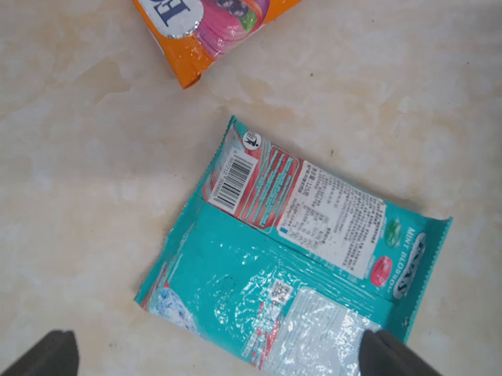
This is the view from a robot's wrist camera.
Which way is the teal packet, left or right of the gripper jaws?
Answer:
Right.
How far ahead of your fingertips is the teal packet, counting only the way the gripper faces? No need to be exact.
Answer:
80 millimeters.
